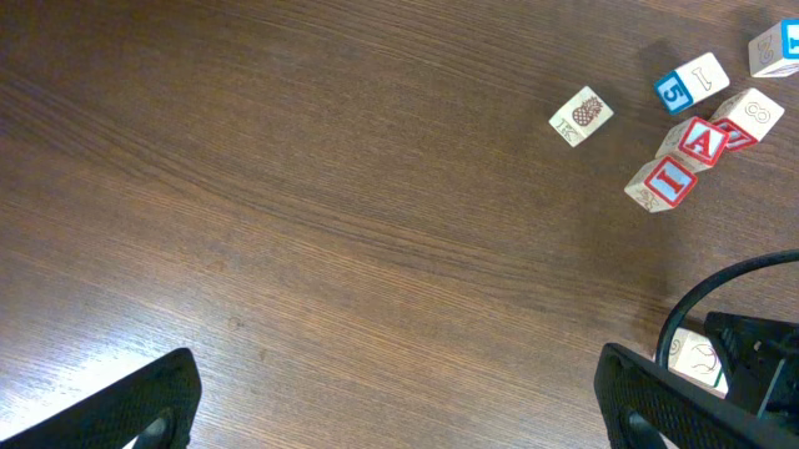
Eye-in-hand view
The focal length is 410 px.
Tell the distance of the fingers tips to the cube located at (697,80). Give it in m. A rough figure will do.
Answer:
0.34 meters
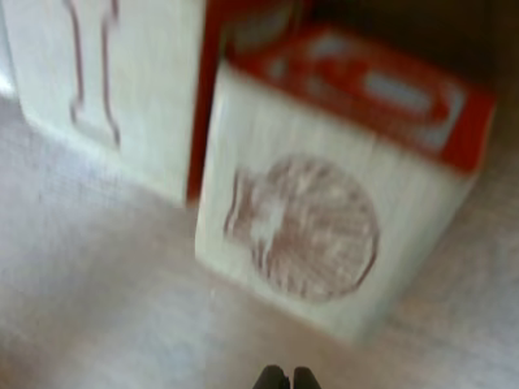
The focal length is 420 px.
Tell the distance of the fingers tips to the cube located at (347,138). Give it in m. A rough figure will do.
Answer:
0.07 meters
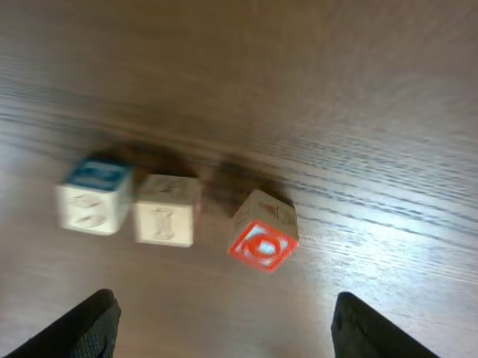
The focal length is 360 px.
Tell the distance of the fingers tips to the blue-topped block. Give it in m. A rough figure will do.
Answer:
0.12 meters
